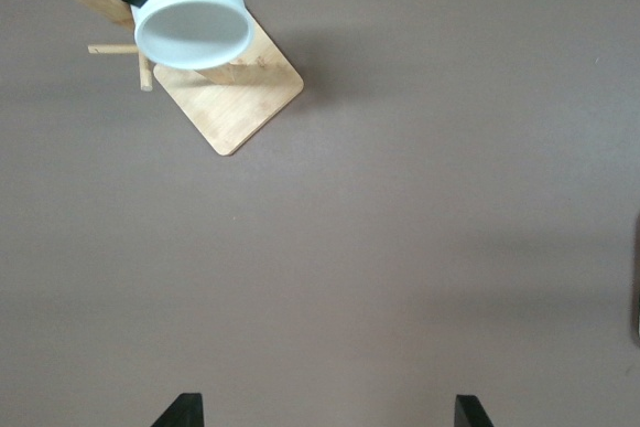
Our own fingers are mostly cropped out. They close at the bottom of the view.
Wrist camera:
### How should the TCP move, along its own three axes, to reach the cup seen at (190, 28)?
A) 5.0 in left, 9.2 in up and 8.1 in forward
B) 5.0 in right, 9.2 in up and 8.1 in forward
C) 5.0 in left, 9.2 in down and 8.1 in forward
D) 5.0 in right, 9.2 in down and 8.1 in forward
A

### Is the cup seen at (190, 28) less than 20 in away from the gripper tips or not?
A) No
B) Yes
B

